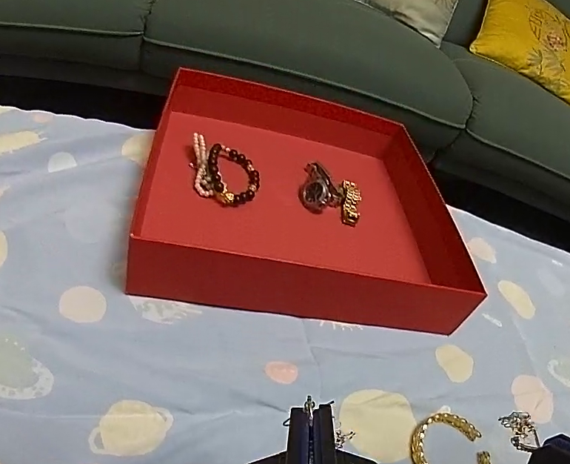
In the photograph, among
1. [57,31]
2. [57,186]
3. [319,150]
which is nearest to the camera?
[57,186]

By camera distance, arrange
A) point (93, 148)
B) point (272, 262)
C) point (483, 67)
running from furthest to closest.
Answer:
point (483, 67) → point (93, 148) → point (272, 262)

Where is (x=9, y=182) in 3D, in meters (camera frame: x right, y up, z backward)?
(-0.207, 0.045, -0.303)

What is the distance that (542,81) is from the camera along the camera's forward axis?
1189 millimetres

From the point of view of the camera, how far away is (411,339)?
315 millimetres

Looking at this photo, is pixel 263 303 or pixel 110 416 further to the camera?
pixel 263 303

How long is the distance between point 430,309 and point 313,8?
2.822 ft

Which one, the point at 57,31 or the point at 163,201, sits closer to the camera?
the point at 163,201

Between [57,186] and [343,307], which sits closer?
[343,307]

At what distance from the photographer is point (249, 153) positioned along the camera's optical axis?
42.6cm

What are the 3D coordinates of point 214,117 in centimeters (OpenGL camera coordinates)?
(-7.1, 11.6, -44.9)

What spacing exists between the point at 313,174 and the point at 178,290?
197 mm

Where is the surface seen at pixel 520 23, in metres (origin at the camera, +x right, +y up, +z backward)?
(0.691, 0.670, -1.174)

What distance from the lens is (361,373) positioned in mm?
279

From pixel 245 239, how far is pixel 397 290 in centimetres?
11.8

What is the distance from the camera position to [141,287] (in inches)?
10.49

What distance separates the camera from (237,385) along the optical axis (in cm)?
24.7

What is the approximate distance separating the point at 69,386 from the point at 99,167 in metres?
0.190

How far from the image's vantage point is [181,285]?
26.8 centimetres

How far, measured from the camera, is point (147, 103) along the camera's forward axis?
3.598ft

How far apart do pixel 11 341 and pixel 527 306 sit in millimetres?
426

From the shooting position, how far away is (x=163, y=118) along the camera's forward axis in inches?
13.54

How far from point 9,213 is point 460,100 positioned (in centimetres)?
91.6
